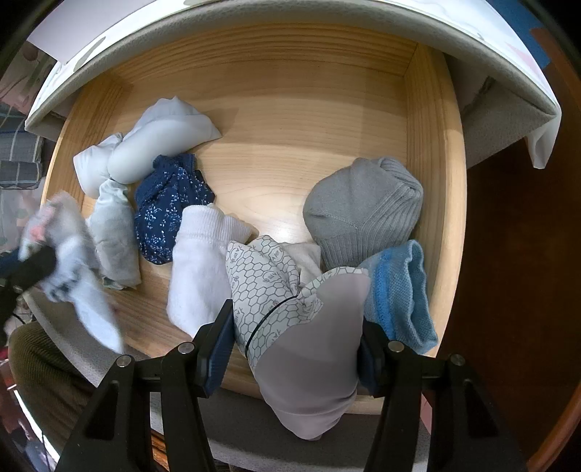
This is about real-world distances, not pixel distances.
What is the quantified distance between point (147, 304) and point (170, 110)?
17.9 cm

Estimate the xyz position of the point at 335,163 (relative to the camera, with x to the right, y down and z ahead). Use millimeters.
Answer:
(36, -67, 167)

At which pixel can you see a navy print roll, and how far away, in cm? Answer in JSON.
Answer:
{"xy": [169, 207], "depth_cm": 15.1}

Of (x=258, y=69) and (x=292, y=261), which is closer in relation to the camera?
(x=292, y=261)

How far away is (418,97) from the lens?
0.419ft

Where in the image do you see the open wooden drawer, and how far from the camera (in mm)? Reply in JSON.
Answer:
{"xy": [434, 174], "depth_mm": 106}

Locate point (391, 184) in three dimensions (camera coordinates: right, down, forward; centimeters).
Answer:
(5.4, -3.3, 10.6)

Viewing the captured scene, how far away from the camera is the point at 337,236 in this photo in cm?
12.9

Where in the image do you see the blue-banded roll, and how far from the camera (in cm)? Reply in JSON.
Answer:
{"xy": [399, 291], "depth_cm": 9.0}

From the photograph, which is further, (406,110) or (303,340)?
(406,110)

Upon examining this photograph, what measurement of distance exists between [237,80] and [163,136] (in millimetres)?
104

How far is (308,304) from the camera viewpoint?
0.087m

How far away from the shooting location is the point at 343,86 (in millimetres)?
167

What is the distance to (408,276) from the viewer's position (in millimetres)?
88

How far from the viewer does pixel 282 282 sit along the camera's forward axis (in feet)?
0.342

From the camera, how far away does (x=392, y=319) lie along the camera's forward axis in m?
0.091

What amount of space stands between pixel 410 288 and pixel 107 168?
9.76 inches

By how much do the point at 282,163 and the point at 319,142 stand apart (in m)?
0.036

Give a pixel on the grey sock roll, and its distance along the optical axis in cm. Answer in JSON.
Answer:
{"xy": [363, 207], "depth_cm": 11.6}

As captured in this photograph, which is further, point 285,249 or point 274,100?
point 274,100

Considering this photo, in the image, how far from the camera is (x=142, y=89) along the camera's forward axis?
198mm
